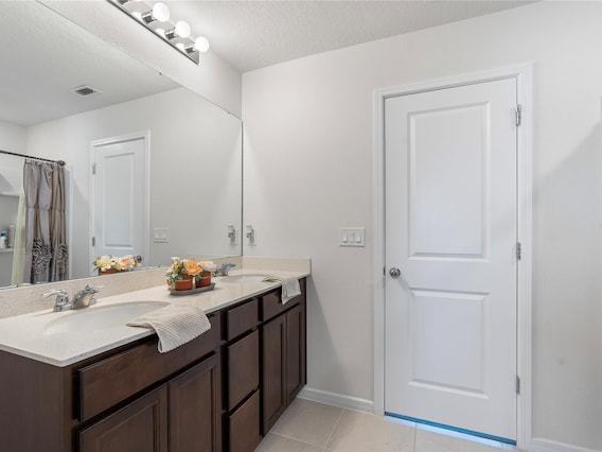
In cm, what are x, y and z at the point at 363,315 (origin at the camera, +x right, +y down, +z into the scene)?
(41, 59, 198)

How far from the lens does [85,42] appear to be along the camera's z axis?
1326mm

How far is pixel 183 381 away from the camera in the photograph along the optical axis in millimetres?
1093

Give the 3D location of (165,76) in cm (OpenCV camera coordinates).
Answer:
(-77, -85, 170)

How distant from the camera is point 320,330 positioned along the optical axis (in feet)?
6.86

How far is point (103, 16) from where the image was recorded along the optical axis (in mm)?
1394

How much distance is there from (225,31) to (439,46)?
1.30 meters

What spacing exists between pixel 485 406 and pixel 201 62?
272 cm

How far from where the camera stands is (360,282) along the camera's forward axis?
1.99 m

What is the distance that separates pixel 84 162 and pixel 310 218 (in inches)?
51.9

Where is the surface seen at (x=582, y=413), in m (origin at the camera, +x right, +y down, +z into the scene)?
(1.43, 0.95, 1.55)

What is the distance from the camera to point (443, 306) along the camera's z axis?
181cm

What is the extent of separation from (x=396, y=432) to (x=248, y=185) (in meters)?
1.89

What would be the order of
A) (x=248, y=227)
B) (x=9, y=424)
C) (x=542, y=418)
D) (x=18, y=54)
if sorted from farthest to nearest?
(x=248, y=227) → (x=542, y=418) → (x=18, y=54) → (x=9, y=424)

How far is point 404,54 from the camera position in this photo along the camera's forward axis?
6.18ft

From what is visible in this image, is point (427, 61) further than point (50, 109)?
Yes

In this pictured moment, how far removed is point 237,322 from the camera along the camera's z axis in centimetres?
140

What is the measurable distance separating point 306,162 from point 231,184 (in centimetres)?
60

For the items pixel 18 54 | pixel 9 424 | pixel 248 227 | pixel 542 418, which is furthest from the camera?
pixel 248 227

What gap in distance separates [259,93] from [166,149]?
0.88 m

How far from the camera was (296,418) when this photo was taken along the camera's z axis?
1.91 metres

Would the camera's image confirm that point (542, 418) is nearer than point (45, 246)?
No

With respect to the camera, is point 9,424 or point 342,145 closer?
point 9,424
